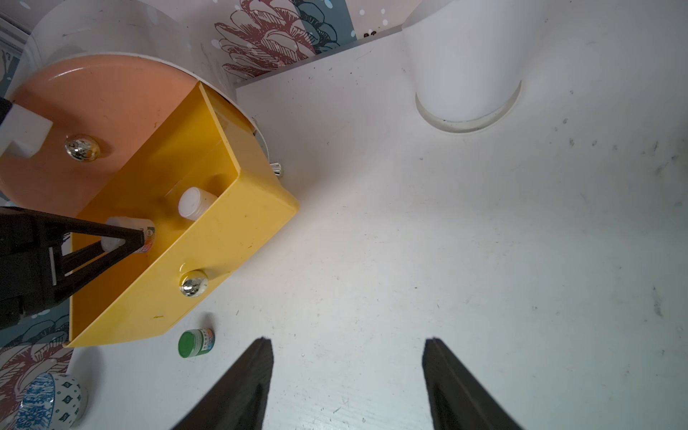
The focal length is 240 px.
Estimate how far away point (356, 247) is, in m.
0.314
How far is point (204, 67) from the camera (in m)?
0.265
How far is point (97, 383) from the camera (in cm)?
44.0
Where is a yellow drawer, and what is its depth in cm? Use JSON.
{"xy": [127, 315], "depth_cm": 21.6}
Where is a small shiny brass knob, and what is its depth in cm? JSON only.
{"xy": [194, 280], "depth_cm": 21.7}
